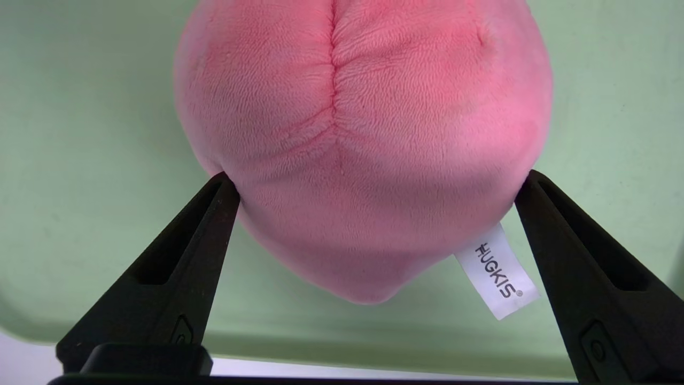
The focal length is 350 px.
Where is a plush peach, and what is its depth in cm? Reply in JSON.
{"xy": [363, 144], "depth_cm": 8.3}
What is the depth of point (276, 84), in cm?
8.1
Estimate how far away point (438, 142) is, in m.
0.082
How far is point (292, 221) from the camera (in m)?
0.102
